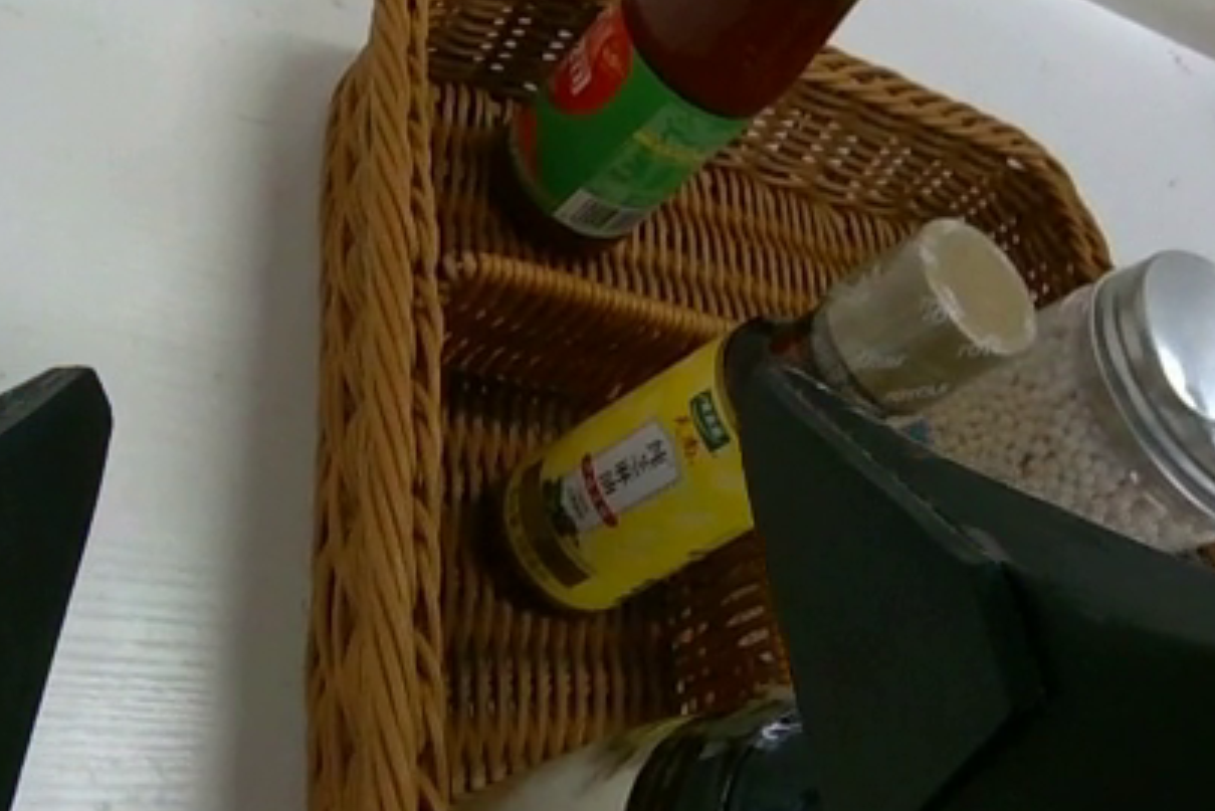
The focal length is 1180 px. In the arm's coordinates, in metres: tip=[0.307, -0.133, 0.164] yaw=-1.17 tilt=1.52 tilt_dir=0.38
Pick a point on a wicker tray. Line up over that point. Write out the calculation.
Wicker tray: pixel (471, 339)
Spot straight below the gripper: (107, 702)
Error right in the image ~ 0.072 m
Error up in the image ~ 0.096 m
Image right, in the arm's axes = (cos(yaw), sin(yaw)) = (cos(-1.17), sin(-1.17)) = (0.390, -0.921)
Image up, in the arm's axes = (-sin(yaw), cos(yaw)) = (0.921, 0.390)
Move = error right * image right + error up * image up = 0.072 * (0.390, -0.921) + 0.096 * (0.921, 0.390) = (0.116, -0.029) m
Target = tip + move = (0.307, -0.133) + (0.116, -0.029) = (0.423, -0.162) m
Length of the move = sqrt(0.116**2 + (-0.029)**2) = 0.120 m
Lined up before moving (within 0.02 m)? 0.120 >= 0.02, so no
